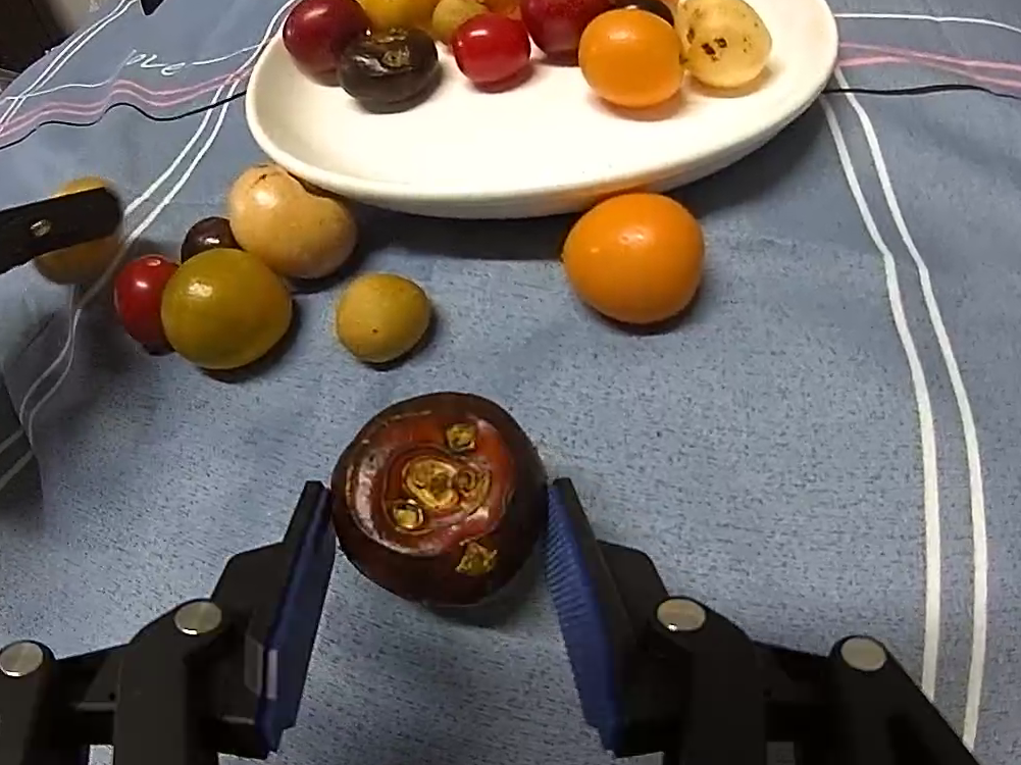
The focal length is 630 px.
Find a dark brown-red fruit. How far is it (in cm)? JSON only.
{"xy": [440, 524], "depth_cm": 10.7}
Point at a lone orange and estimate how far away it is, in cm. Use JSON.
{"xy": [632, 256], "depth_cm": 15.4}
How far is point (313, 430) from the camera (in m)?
0.176
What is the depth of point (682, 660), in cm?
6.8
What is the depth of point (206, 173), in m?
0.284
